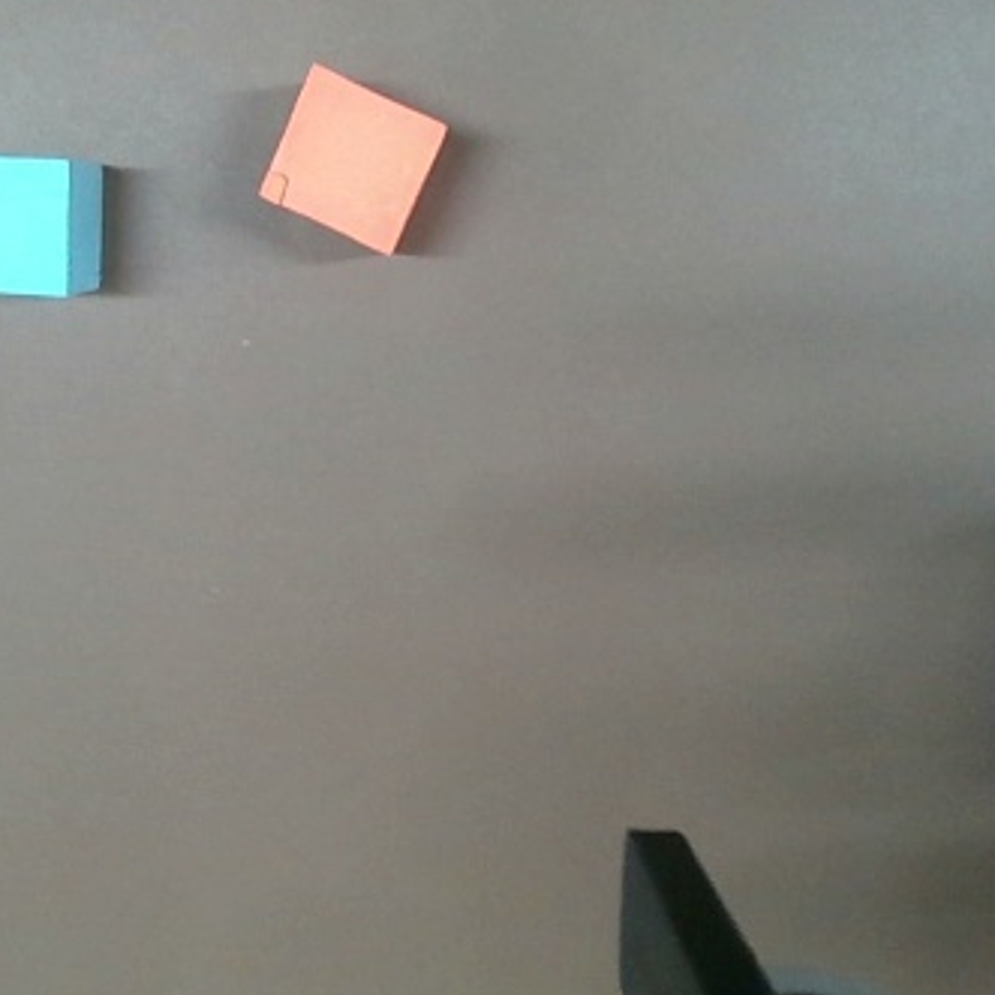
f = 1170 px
Q1. With depth held fixed, what translation aligns the gripper with the orange block near column 356, row 151?
A1. right by 10 mm, up by 158 mm

Q2. what's the forward distance to the orange block near column 356, row 151 from the fingertips along the approach axis
A2. approx. 344 mm

Q3. The gripper needs to line up with the blue block near column 22, row 217; what side-to-side move does that take?
A3. left by 133 mm

Q4. By how much should the gripper move forward to bring its tips level with the blue block near column 22, row 217?
A4. approx. 349 mm

Q5. Per the end effector's camera, does it need to go up or down to point at the blue block near column 22, row 217?
A5. up

